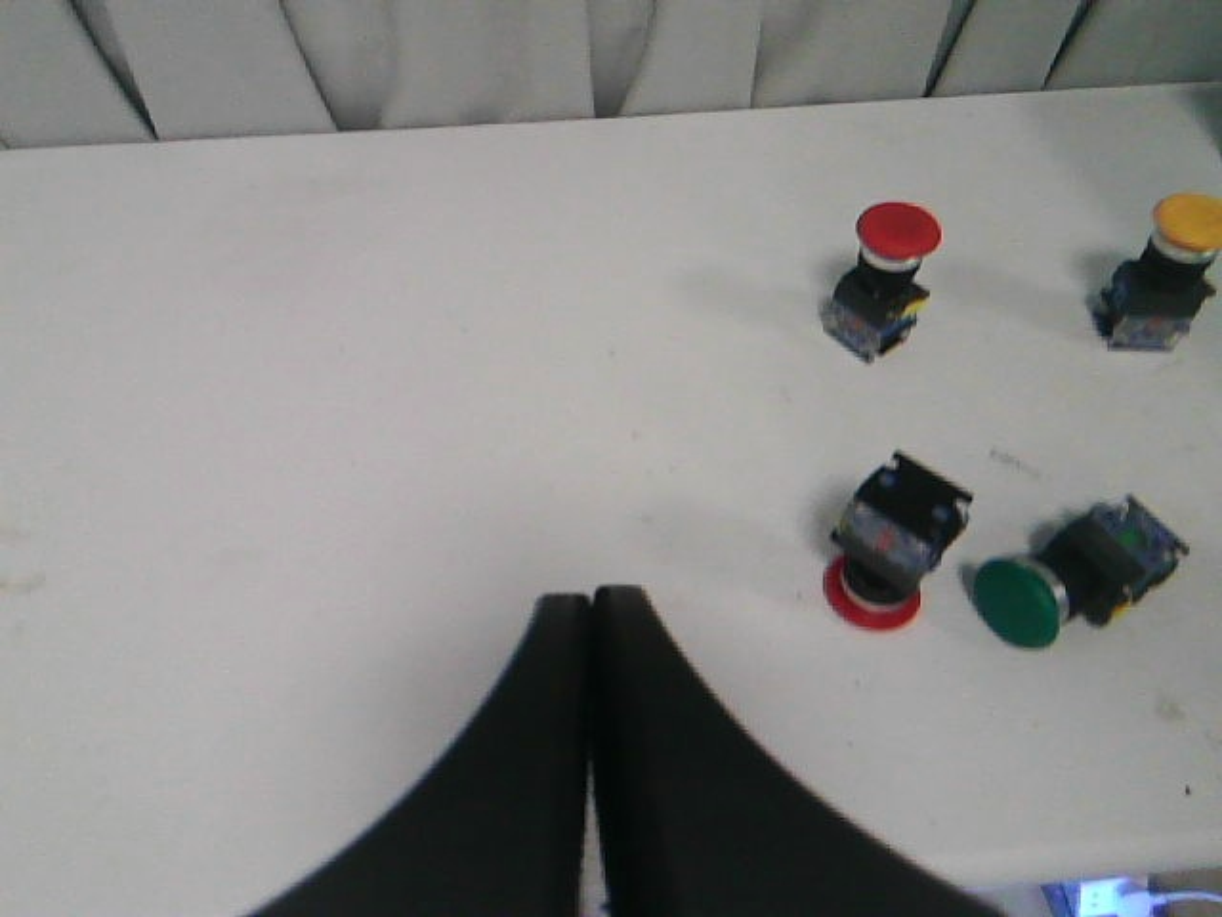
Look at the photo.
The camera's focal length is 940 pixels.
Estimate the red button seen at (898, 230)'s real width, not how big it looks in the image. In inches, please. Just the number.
1.4
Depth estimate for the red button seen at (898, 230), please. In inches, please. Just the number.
16.7
